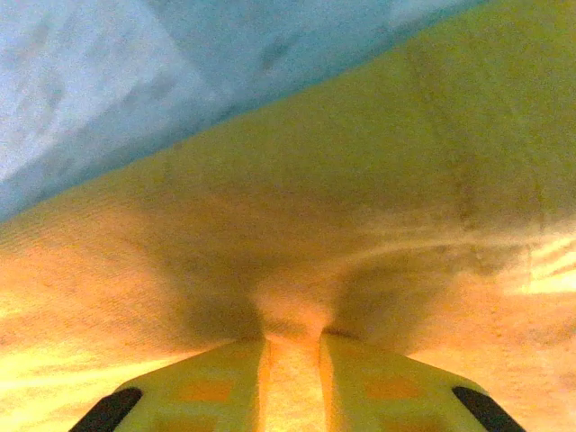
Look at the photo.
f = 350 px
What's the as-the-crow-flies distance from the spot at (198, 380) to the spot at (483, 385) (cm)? 8
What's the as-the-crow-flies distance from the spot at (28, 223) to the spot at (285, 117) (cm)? 6
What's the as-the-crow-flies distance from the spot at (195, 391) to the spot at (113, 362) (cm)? 4
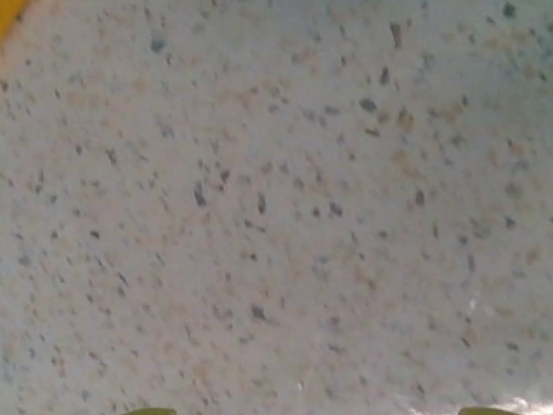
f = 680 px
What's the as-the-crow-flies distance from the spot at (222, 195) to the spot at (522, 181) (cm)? 7
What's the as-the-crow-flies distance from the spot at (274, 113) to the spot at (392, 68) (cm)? 3
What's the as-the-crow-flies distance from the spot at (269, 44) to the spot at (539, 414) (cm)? 10
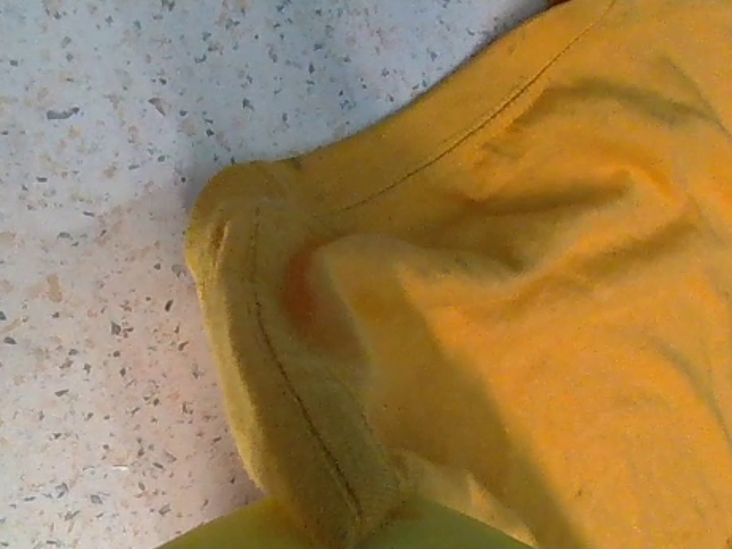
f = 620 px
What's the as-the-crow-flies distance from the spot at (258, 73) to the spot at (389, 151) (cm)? 5
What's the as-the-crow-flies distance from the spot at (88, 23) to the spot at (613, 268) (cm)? 21
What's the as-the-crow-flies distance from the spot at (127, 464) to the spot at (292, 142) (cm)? 11
